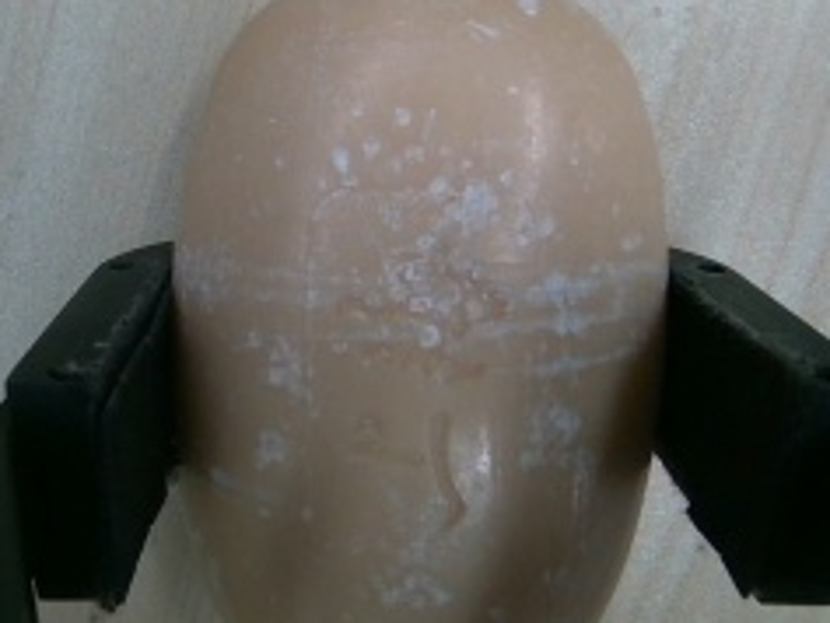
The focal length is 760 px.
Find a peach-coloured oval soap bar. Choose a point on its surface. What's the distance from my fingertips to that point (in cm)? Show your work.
Where the fingertips would meet: at (404, 299), depth ≈ 11.4 cm
Peach-coloured oval soap bar: at (418, 257), depth ≈ 7.1 cm
Ahead = object depth − fingertip depth = 7.1 − 11.4 = -4.3 cm
Right of the fingertips ≈ -0.2 cm
Down from the fingertips ≈ -0.7 cm
Total distance = √(ahead² + right² + down²) = √((-4.3)² + (-0.2)² + (-0.7)²) = 4.4 cm
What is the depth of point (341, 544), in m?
0.073
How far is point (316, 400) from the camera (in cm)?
7.3
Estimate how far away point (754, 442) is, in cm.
7.2
